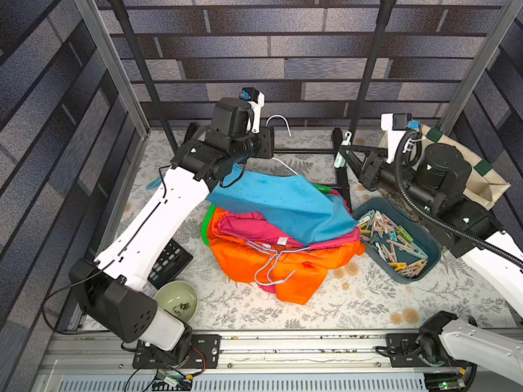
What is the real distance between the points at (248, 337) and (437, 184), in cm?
60.0
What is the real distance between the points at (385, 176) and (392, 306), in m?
0.451
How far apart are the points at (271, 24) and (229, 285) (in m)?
0.775
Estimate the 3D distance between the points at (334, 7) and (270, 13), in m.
0.189
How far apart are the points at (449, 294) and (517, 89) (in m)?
0.603
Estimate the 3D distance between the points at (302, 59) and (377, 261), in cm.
67.4
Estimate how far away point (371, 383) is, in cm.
72.1
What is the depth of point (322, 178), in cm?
108.7
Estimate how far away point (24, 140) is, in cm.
67.8
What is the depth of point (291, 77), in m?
1.107
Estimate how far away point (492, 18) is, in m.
0.936
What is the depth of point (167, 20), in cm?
93.5
